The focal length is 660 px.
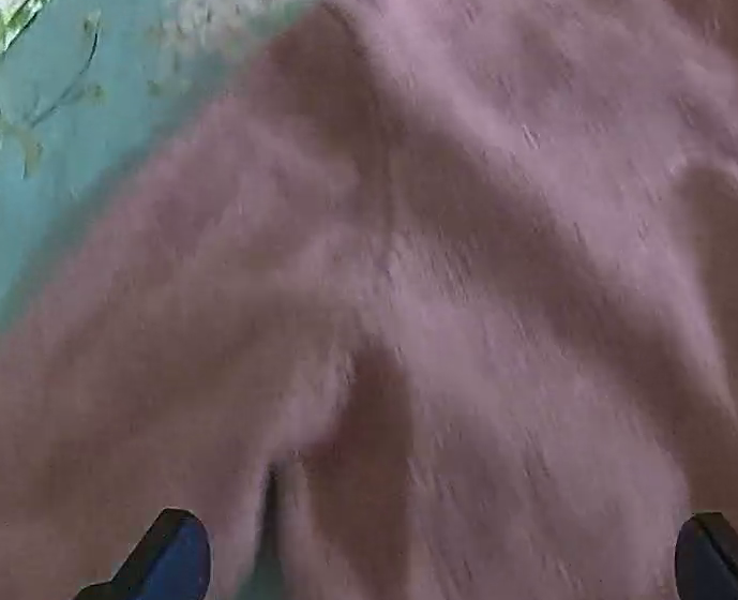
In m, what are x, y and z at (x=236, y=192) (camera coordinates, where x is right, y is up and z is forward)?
(-0.056, 0.045, 0.270)

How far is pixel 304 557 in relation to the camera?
19.7 centimetres

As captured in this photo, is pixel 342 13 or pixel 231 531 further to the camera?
pixel 342 13

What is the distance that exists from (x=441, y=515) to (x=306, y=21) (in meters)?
0.236

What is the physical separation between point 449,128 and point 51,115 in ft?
0.704

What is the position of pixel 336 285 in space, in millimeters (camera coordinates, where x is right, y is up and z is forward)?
(-12, 5, 236)

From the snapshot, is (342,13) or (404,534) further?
(342,13)

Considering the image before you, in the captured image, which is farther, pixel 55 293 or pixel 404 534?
pixel 55 293

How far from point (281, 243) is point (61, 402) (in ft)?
0.364

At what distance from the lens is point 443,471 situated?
0.655 feet

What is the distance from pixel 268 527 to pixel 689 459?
0.139 metres

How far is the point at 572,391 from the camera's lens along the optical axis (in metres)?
0.201

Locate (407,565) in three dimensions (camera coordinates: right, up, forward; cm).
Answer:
(1.1, -8.1, 19.0)

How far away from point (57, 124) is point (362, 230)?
0.623 ft

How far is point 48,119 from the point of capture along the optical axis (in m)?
0.317

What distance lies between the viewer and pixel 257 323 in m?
0.236

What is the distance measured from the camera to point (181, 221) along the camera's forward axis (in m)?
0.270

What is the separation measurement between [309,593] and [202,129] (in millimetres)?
203

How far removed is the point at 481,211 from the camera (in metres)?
0.241

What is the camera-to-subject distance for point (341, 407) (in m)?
0.217

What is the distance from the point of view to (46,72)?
0.332 m
